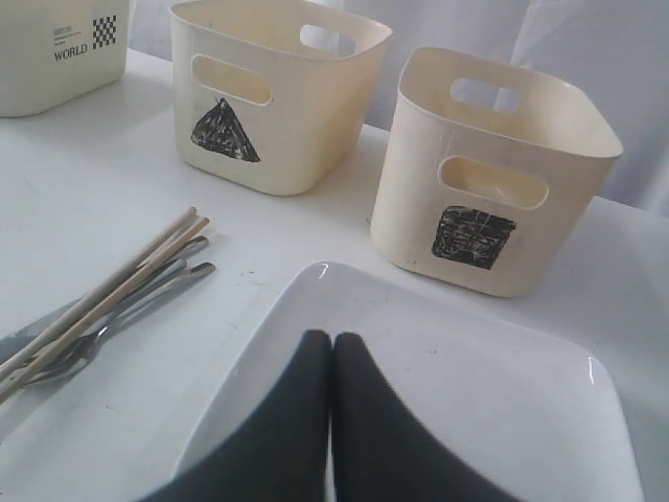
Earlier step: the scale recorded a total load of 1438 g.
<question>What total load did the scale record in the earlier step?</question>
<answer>The scale recorded a total load of 1438 g.</answer>
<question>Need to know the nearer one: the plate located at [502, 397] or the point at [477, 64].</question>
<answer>Looking at the plate located at [502, 397] and the point at [477, 64], the camera sits closer to the plate located at [502, 397].</answer>
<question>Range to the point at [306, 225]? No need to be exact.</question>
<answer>Seen from the camera, the point at [306, 225] lies at a depth of 49 centimeters.</answer>
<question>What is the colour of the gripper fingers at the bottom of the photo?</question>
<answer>The gripper fingers are black.</answer>
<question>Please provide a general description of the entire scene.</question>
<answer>Cream-coloured open containers with cut-out handles stand along the back of a white surface, some bearing black markings. A white tray with rounded corners lies in front of them, while metal utensils and thin wooden sticks rest on the left. The dark fingers of a gripper extend into view from the bottom.</answer>
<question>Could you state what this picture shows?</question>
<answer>The picture shows a gripper above a white tray, with cream-coloured containers behind it and utensils and thin sticks to the left.</answer>
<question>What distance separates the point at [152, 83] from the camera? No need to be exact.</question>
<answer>The point at [152, 83] has a depth from the camera of 73 centimeters.</answer>
